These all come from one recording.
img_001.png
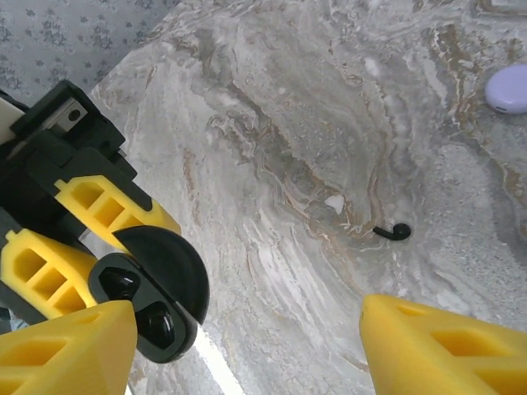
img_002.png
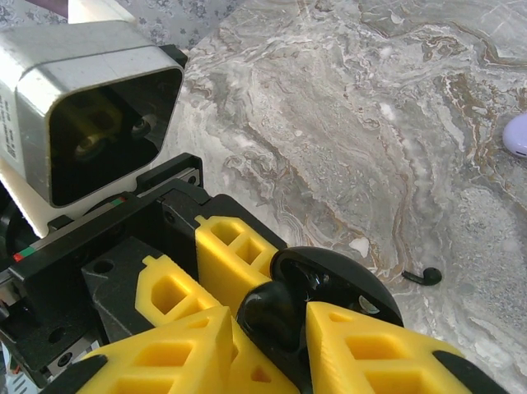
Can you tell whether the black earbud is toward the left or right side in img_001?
right
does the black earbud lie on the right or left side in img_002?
right
